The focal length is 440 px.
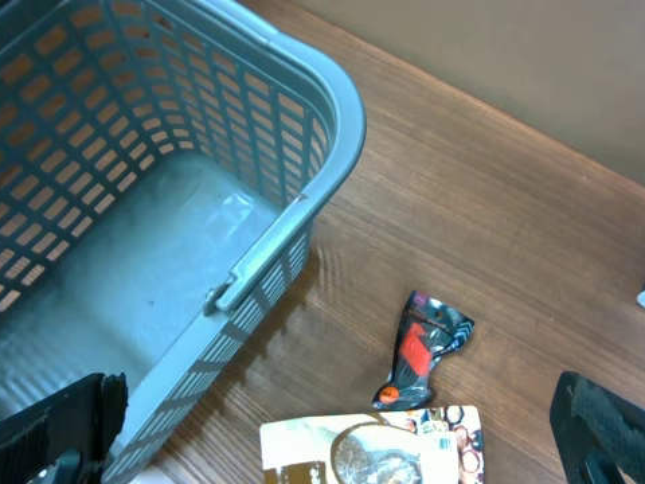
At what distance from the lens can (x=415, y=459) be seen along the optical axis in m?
0.464

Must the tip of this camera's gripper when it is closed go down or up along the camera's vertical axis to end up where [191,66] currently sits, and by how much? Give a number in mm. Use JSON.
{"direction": "up", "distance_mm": 197}

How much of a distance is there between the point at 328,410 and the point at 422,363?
0.385 ft

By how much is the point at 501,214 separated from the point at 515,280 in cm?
8.9

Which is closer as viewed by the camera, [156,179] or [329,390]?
[329,390]

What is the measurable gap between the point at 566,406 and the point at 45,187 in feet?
1.750

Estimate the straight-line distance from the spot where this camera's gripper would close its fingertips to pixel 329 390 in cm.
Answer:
42.1

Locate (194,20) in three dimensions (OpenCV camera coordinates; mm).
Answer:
(-102, -176, 349)

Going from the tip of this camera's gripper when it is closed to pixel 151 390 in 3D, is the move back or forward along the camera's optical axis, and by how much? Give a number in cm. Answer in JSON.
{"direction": "forward", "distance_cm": 15.5}

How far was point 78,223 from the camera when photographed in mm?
533

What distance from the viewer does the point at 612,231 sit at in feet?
1.811

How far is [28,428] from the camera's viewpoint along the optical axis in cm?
7.1

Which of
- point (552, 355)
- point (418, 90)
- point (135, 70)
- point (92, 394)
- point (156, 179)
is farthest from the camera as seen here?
point (418, 90)

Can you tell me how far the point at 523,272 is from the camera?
0.536 metres

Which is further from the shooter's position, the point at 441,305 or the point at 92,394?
the point at 441,305

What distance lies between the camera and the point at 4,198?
431 mm

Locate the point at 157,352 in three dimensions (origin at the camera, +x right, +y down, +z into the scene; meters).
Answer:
(-0.188, 0.127, 0.503)

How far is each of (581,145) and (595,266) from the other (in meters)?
0.181

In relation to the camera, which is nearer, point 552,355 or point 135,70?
point 135,70

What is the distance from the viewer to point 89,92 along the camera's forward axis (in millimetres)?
442

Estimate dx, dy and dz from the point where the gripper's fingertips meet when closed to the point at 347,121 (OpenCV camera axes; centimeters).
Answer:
(1.4, -11.1, 18.6)

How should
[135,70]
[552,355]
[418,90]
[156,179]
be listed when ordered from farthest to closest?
[418,90] → [156,179] → [552,355] → [135,70]

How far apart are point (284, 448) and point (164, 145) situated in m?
0.401

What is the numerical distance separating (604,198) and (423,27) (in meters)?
0.337

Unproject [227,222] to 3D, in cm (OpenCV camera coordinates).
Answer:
(-11.9, -2.5, 55.6)

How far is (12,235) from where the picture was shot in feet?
1.514

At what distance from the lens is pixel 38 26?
1.189 feet
